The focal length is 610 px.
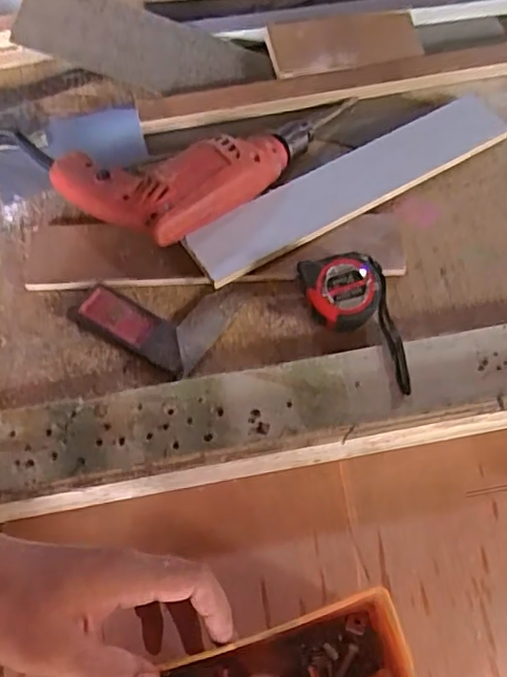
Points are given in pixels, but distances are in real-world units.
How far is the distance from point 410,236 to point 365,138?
13.9 centimetres

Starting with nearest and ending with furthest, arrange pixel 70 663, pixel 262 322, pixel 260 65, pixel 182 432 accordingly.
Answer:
pixel 70 663
pixel 182 432
pixel 262 322
pixel 260 65

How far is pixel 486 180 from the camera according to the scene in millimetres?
650

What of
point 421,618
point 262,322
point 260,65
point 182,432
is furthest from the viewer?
point 260,65

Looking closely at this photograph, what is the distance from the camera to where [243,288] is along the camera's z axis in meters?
0.596

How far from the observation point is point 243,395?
0.517 metres

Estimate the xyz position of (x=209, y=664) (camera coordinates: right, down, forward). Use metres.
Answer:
(-0.032, 0.240, 0.422)

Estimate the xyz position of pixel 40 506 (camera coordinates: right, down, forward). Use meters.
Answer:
(-0.165, 0.133, 0.474)

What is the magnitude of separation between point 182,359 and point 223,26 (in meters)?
0.402

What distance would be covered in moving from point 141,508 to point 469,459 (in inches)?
10.82

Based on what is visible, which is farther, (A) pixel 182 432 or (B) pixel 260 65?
(B) pixel 260 65

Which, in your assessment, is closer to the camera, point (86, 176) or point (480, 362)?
point (480, 362)

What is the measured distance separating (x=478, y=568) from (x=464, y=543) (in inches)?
0.85

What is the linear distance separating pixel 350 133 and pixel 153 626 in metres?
0.526

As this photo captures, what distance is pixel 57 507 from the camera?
0.479 m

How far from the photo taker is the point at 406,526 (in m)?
0.461

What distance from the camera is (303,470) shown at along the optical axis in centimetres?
49.7

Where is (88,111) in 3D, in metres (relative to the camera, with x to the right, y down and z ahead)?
(-0.178, -0.244, 0.725)

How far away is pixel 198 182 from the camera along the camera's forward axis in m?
0.583

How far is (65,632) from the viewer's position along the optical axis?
0.323 meters

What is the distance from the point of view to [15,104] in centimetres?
72.8

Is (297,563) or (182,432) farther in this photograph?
(182,432)

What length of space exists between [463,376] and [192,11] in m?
0.541
